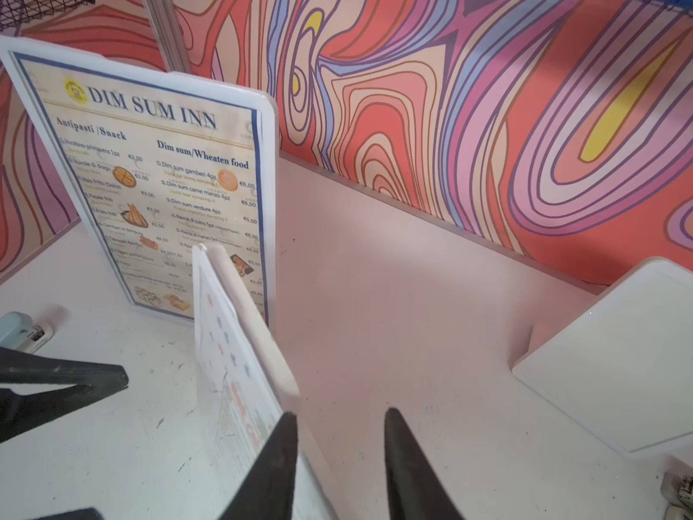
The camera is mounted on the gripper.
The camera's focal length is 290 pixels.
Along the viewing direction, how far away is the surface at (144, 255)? Around 34.2 centimetres.
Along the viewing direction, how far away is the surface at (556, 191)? Around 47.6 centimetres.
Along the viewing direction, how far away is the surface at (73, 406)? Around 16.5 centimetres.
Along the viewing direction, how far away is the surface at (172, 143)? Around 24.9 centimetres.
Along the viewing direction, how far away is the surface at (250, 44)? Around 53.0 centimetres.
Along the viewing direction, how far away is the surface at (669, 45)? Around 32.4 centimetres.
